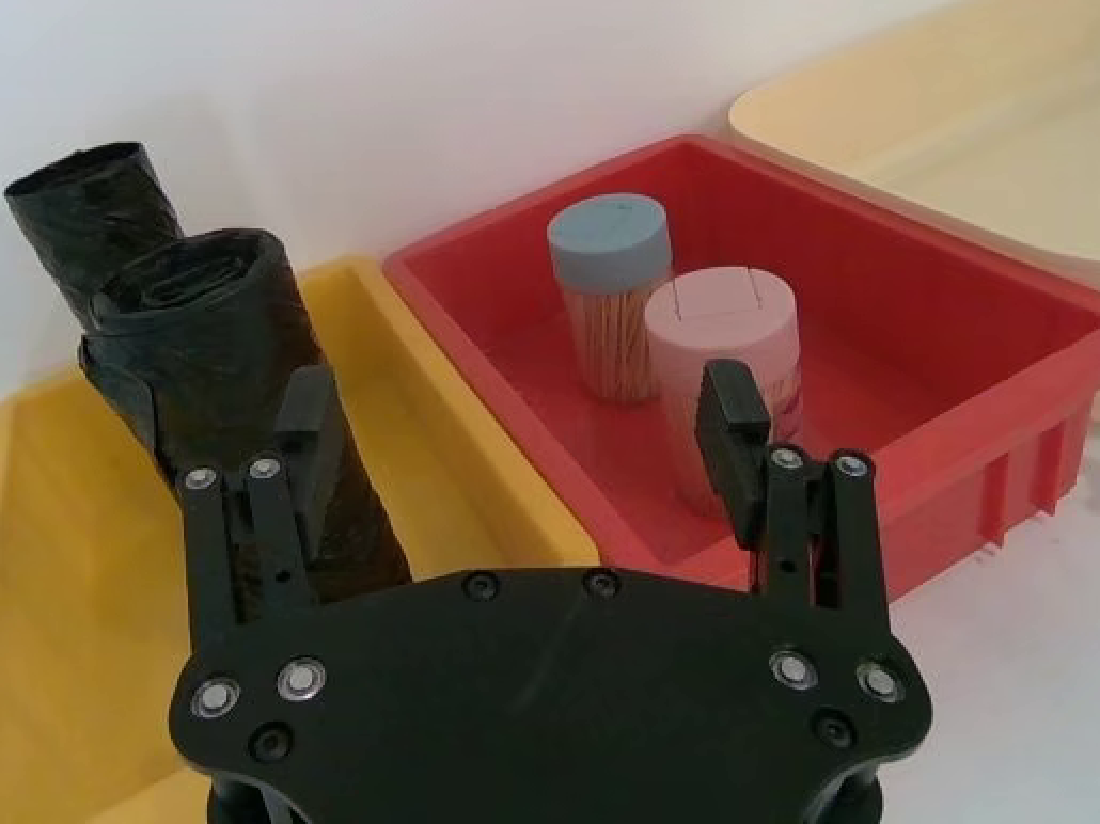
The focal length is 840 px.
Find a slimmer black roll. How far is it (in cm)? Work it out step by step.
Location: (95, 210)
Edges: (42, 261), (162, 193)
Size in pixels = √((162 - 42)² + (261 - 193)²) = 138 px
Actual size ≈ 4.7 cm
Distance = focal length · actual size / size in pixels = 840 · 4.7 / 138 = 28.6 cm
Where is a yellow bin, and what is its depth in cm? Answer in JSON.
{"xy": [71, 632], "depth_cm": 31.4}
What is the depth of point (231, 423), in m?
0.213
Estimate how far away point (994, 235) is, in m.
0.311
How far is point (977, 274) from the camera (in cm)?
30.9
